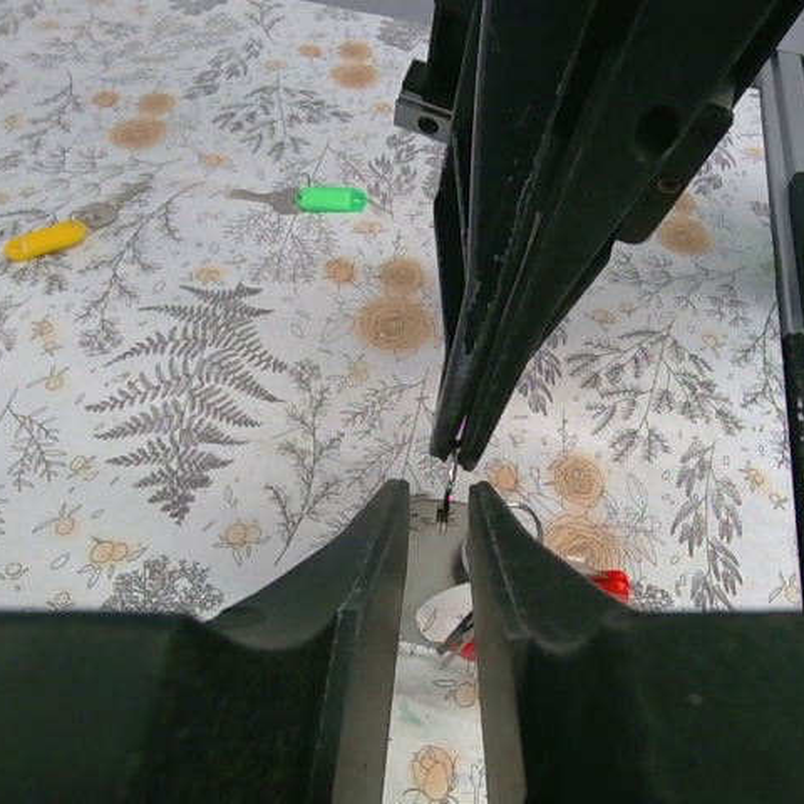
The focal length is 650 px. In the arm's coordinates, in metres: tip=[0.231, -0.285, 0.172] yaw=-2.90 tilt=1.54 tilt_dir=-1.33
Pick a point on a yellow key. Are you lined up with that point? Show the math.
Yellow key: pixel (62, 235)
Where the gripper would land, going straight down: (415, 684)
Error right in the image ≈ -0.230 m
Error up in the image ≈ 0.258 m
Image right, in the arm's axes = (cos(yaw), sin(yaw)) = (cos(-2.90), sin(-2.90)) = (-0.971, -0.239)
Image up, in the arm's axes = (-sin(yaw), cos(yaw)) = (0.239, -0.971)
Move = error right × image right + error up × image up = -0.230 × (-0.971, -0.239) + 0.258 × (0.239, -0.971) = (0.285, -0.196) m
Goal = tip + move = (0.231, -0.285) + (0.285, -0.196) = (0.516, -0.481) m
Distance to move = √(0.285² + (-0.196)²) = 0.346 m
Lined up (within 0.02 m)? 0.346 ≥ 0.02, so no
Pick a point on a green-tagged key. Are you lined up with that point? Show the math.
Green-tagged key: pixel (315, 200)
Where the gripper would land, going straight down: (415, 684)
Error right in the image ≈ -0.079 m
Error up in the image ≈ 0.308 m
Image right, in the arm's axes = (cos(yaw), sin(yaw)) = (cos(-2.90), sin(-2.90)) = (-0.971, -0.239)
Image up, in the arm's axes = (-sin(yaw), cos(yaw)) = (0.239, -0.971)
Move = error right × image right + error up × image up = -0.079 × (-0.971, -0.239) + 0.308 × (0.239, -0.971) = (0.150, -0.280) m
Goal = tip + move = (0.231, -0.285) + (0.150, -0.280) = (0.381, -0.565) m
Distance to move = √(0.150² + (-0.280)²) = 0.318 m
Lined up (within 0.02 m)? 0.318 ≥ 0.02, so no
